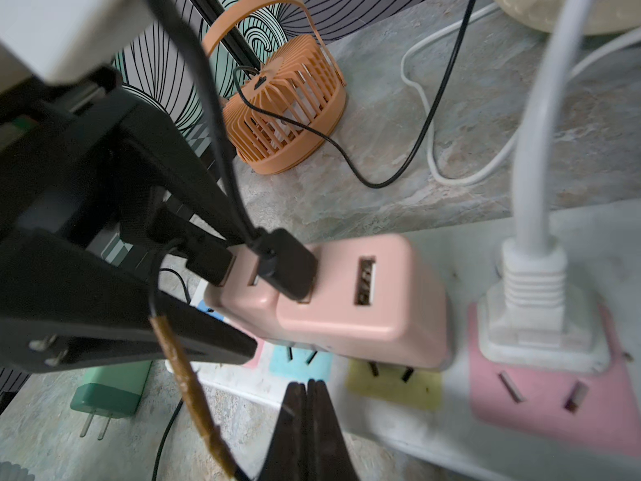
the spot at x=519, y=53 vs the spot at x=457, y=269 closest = the spot at x=457, y=269
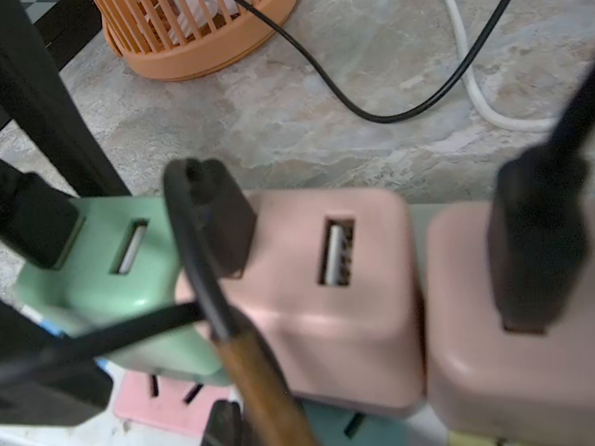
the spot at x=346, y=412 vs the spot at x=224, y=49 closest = the spot at x=346, y=412
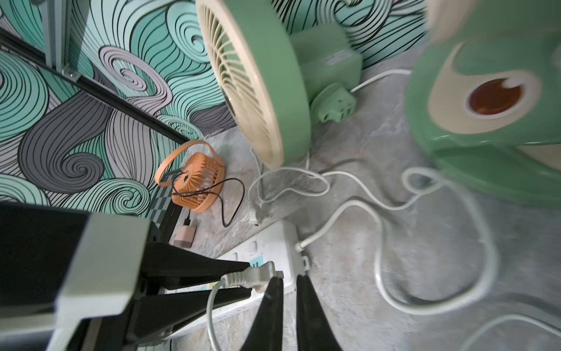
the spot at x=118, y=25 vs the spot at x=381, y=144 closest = the spot at x=381, y=144
